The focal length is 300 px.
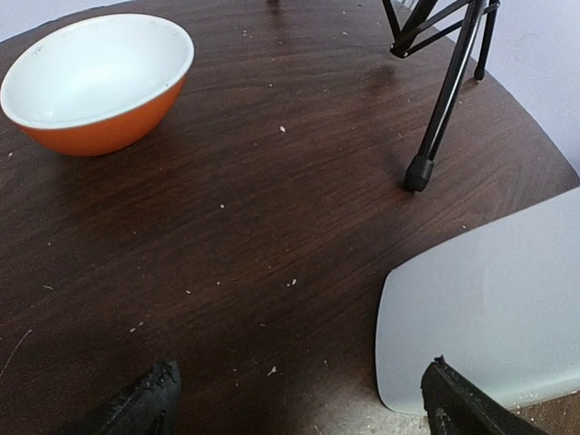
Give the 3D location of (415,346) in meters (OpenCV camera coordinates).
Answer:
(0.055, 0.057, 0.130)

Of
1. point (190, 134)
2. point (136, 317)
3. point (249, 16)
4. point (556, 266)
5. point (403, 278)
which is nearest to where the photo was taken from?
point (556, 266)

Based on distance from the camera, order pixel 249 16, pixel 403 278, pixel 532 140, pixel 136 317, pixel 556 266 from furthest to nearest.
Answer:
pixel 532 140
pixel 249 16
pixel 403 278
pixel 136 317
pixel 556 266

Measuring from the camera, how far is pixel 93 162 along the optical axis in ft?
0.52

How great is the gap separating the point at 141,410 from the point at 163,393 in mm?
14

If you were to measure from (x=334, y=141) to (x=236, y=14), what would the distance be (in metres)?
0.22

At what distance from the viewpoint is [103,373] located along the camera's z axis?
0.11 m

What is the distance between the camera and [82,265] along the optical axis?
5.10 inches

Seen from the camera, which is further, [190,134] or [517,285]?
[190,134]

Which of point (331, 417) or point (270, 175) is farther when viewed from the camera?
point (270, 175)

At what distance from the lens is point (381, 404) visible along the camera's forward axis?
0.14 metres

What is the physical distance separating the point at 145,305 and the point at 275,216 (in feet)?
0.28

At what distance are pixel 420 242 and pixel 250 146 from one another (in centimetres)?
13.1

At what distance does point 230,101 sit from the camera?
0.698 feet

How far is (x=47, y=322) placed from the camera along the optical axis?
4.33 inches

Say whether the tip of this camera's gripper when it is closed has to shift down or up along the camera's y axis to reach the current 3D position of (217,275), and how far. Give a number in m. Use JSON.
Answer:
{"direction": "up", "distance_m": 0.028}

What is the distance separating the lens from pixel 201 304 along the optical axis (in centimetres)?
14.0

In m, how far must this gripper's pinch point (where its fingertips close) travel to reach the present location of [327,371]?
0.05

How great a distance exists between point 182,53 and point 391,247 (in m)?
0.17

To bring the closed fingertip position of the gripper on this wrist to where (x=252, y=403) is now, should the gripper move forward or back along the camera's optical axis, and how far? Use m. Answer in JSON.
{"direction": "forward", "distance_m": 0.030}

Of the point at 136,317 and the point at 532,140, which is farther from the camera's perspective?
the point at 532,140

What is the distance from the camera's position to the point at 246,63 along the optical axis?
24.3cm

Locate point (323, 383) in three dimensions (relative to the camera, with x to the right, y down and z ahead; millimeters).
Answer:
(12, 78, 137)

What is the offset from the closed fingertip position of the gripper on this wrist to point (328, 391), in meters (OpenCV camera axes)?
(0.014, 0.029, 0.042)

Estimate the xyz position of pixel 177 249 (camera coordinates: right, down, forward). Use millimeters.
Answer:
(-63, 12, 149)

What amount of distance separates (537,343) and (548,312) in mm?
12

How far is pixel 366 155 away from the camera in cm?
22.3
